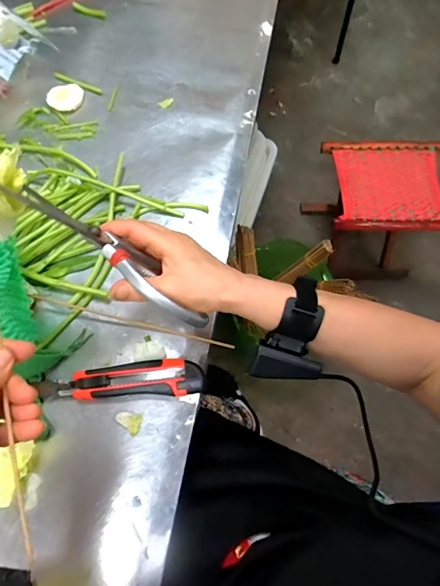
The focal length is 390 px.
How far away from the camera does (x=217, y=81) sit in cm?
59.3

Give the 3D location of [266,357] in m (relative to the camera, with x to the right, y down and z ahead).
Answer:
(0.043, 0.060, 0.364)

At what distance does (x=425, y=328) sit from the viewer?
346mm

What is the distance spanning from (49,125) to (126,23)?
0.753 feet

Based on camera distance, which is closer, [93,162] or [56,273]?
[56,273]

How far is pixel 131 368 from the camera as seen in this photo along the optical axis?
43.5 cm

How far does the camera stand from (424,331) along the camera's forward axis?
1.125 feet

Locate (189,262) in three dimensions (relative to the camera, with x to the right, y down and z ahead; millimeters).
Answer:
(-27, -27, 347)

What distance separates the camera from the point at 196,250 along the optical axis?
14.10 inches

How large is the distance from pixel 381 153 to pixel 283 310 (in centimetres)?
80.4

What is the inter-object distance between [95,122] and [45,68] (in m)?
0.138

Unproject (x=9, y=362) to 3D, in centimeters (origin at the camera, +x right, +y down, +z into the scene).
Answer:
(-14.3, 4.8, 26.6)

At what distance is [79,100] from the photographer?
1.898ft

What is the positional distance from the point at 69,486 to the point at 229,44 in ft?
2.162

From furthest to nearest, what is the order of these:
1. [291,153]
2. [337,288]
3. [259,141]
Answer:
[291,153] > [259,141] > [337,288]

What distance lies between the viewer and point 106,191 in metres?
0.519

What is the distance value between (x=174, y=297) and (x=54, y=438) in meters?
0.226

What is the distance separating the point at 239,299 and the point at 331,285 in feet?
1.690

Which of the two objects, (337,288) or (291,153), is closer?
(337,288)

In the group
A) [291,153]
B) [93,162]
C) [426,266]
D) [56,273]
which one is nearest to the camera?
[56,273]

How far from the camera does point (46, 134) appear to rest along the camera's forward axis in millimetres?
556

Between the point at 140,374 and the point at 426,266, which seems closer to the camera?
the point at 140,374

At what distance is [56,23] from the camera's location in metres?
0.635
